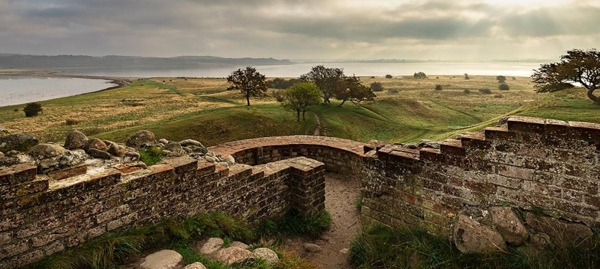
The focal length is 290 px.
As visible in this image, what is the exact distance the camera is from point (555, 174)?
335 centimetres

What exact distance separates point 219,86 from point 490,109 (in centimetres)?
5544

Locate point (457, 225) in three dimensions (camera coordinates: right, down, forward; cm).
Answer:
(220, 127, 400)

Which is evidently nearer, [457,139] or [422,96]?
[457,139]

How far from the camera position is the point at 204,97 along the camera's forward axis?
162ft

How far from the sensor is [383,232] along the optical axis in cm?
470

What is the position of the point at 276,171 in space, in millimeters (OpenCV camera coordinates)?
(-492, 783, 6104)

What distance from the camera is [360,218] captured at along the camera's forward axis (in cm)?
704

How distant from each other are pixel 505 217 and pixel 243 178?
4.15 m

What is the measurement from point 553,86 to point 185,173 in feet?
90.7

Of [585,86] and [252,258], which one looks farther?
[585,86]

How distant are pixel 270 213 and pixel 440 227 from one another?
3291 millimetres

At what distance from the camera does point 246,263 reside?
3.82 meters

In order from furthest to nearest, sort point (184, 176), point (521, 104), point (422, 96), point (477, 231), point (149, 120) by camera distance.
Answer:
point (422, 96) > point (521, 104) > point (149, 120) > point (184, 176) > point (477, 231)

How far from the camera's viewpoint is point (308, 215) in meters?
6.44

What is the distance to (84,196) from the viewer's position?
3.72 metres

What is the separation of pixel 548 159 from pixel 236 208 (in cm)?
470

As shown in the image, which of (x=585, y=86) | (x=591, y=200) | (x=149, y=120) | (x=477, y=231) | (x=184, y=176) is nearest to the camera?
(x=591, y=200)

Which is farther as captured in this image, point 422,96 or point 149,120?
point 422,96

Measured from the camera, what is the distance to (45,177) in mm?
3506

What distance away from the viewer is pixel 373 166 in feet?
15.9

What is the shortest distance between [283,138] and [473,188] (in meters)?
8.19

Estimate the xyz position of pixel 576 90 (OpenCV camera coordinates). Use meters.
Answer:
(20.89, -3.31, 21.35)
